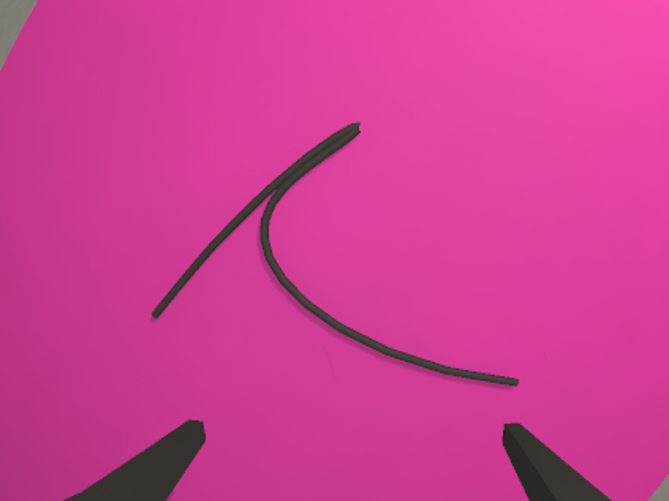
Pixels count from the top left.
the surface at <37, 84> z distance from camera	18.2cm
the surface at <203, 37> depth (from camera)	17.1cm
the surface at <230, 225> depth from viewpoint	17.3cm
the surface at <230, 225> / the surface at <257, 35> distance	8.9cm
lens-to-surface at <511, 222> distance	16.6cm
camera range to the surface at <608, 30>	15.2cm
